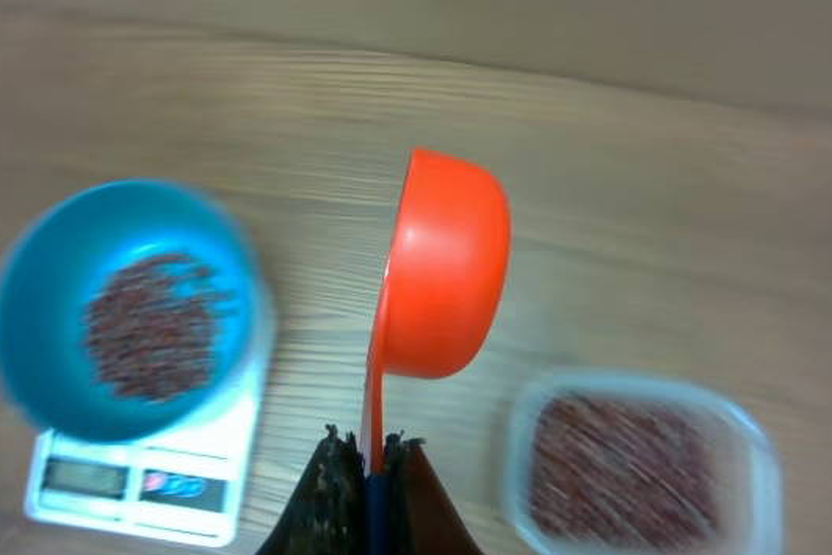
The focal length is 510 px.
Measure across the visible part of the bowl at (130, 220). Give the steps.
Actual size: about 16.6 cm
Edge pixels: (122, 182), (122, 441)
Apparent size = 441 - 182 = 259 px
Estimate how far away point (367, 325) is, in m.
0.410
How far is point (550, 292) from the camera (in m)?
0.413
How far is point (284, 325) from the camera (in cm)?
41.1
